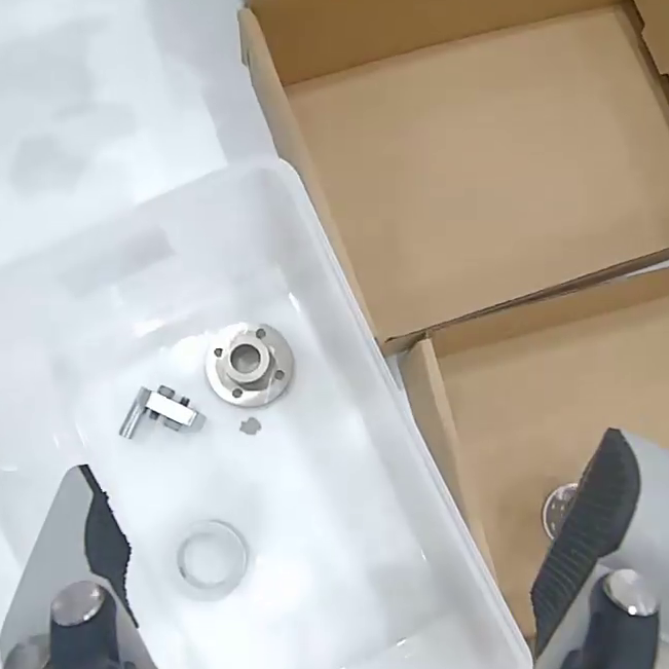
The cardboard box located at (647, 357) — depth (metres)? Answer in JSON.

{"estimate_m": 0.354}

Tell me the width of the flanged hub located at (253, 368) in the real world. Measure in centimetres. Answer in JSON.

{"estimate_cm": 5.7}

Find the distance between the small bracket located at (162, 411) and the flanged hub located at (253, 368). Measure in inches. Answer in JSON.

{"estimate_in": 2.5}

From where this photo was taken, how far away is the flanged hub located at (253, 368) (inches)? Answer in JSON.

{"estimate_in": 12.9}

